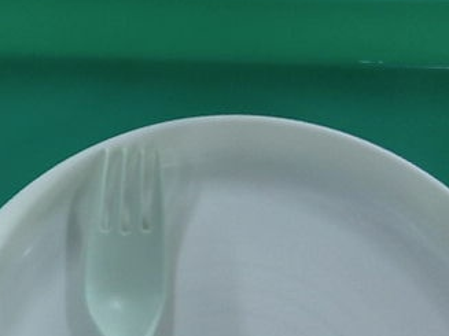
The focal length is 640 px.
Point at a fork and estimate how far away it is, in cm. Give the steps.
Pixel: (125, 268)
Endpoints: (91, 317), (159, 317)
Size in pixels = 159 - 91 = 68 px
True size ~ 2.0 cm
Depth = focal length * true size / size in pixels = 640 * 2.0 / 68 = 18.8 cm
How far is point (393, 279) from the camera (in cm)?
18.6
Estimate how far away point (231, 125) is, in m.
0.179
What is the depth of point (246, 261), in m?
0.188
